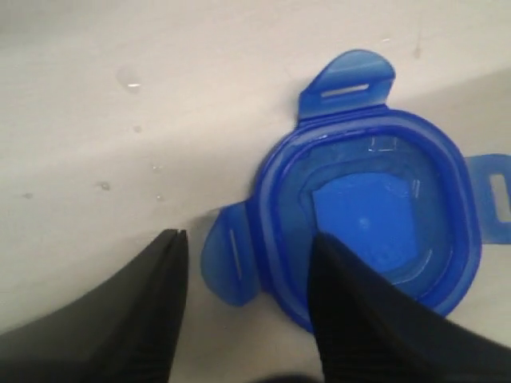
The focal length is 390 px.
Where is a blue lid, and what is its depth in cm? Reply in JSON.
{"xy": [366, 173], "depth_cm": 14.8}
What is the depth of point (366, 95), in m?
0.146
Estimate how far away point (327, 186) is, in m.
0.147
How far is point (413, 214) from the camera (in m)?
0.149
